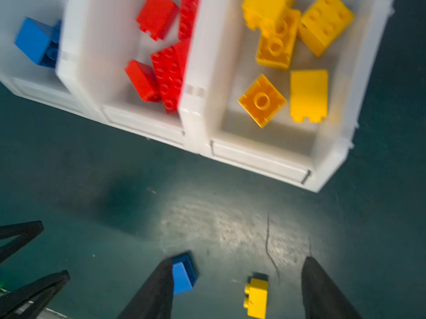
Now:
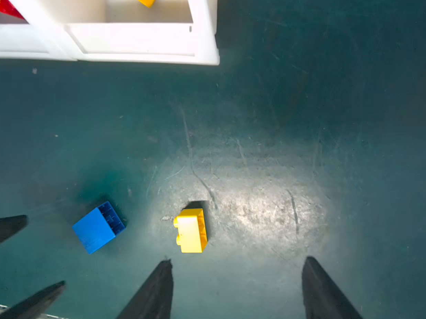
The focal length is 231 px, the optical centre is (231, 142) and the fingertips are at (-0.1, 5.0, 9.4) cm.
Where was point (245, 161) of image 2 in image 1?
[312, 254]
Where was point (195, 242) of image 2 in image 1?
[260, 310]
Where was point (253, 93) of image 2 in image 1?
[330, 207]
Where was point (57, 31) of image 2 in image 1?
[203, 141]
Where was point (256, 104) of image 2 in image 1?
[331, 215]
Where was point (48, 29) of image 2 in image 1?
[197, 140]
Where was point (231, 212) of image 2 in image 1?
[291, 289]
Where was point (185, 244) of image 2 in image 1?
[251, 309]
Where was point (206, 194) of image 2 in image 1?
[273, 271]
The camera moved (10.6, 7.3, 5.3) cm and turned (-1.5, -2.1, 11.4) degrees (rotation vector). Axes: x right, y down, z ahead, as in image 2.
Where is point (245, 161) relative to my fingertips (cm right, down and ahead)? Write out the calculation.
Match in image 1: (312, 254)
Lens distortion: small
Without the rotation = (312, 254) rotated by (1.5, 2.1, -11.4) degrees = (341, 229)
Parallax in x = 341 - 245 = 96 px
Pixels from centre = 341 - 231 = 110 px
Depth = (focal length × move right - pixels from centre × move ahead) / parallax = (231 × 10.6 - 110 × 5.3) / 96 = (2448.6 - 583) / 96 = 1865.6 / 96 = 19.4 cm
Right of the camera = (x - centre x) × depth / focal length = (245 - 231) × 19.4 / 231 = 1.2 cm
Down from the camera = (y - centre y) × depth / focal length = (161 - 142) × 19.4 / 231 = 1.6 cm
Offset = (right, down, depth) - fingertips = (1.2, 1.6, 19.4) - (-0.1, 5.0, 9.4) = (1.3, -3.4, 10.0) cm
Between the fingers? no
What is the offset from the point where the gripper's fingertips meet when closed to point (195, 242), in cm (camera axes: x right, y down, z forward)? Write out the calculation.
Match in image 1: (260, 310)
Lens distortion: small
Without the rotation = (260, 310) rotated by (1.5, 2.1, -11.4) degrees = (300, 293)
Parallax in x = 300 - 195 = 105 px
Pixels from centre = 300 - 231 = 69 px
Depth = (focal length × move right - pixels from centre × move ahead) / parallax = (231 × 10.6 - 69 × 5.3) / 105 = (2448.6 - 365.7) / 105 = 2082.9 / 105 = 19.8 cm
Right of the camera ≈ -3.2 cm
Down from the camera ≈ 8.0 cm
Offset = (right, down, depth) - fingertips = (-3.2, 8.0, 19.8) - (-0.1, 5.0, 9.4) = (-3.1, 3.0, 10.4) cm
Between the fingers? no
